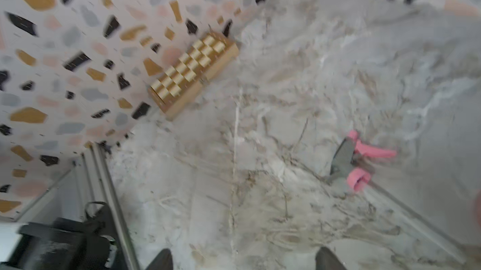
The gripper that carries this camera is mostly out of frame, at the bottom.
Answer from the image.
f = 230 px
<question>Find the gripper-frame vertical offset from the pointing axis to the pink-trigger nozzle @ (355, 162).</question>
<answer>down by 11.2 cm</answer>
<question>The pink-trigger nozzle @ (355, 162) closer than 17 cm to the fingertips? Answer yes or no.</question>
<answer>no</answer>
